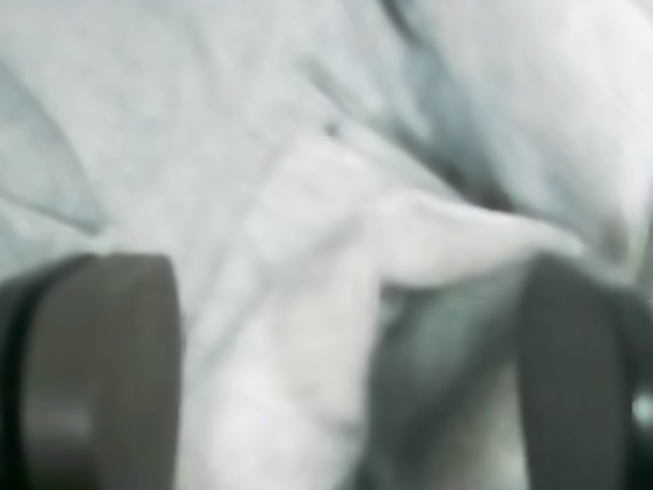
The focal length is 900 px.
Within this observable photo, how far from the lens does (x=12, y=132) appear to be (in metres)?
0.27

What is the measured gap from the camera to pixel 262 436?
179 millimetres

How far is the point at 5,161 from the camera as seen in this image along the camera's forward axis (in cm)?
26.6

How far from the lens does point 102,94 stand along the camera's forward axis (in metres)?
0.26

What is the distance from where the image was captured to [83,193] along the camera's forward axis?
0.25 metres
